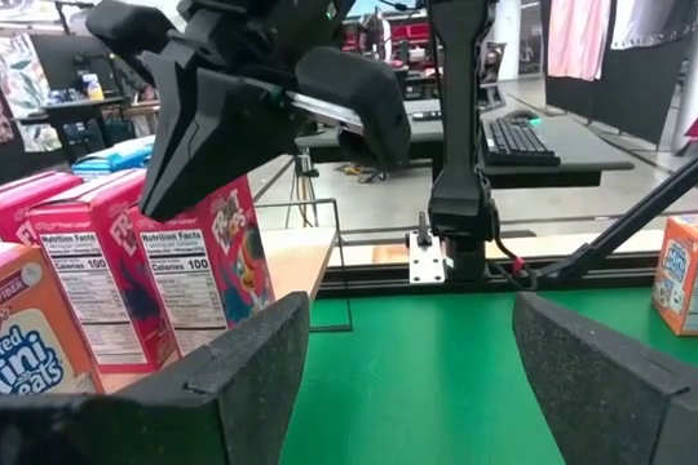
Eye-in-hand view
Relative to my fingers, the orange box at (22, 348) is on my left.
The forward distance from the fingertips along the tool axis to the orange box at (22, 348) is 49 mm.
